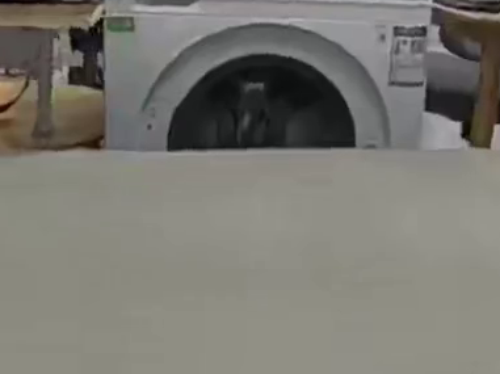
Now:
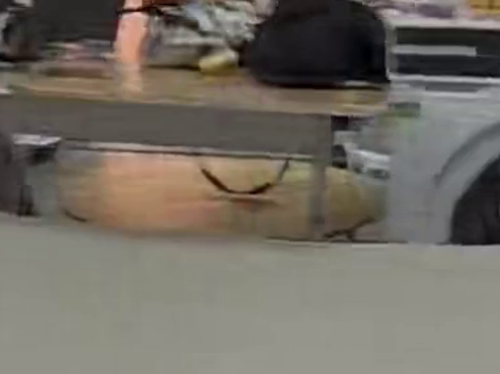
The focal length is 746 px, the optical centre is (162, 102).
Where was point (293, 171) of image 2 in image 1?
[28, 88]
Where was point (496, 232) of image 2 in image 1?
[220, 144]
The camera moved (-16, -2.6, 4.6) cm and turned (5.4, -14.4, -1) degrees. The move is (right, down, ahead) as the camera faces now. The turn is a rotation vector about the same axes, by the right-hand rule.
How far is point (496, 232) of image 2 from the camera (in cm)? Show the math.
Match in image 1: (220, 144)
Lens distortion: too large to triangulate
Estimated depth ≈ 125.3 cm
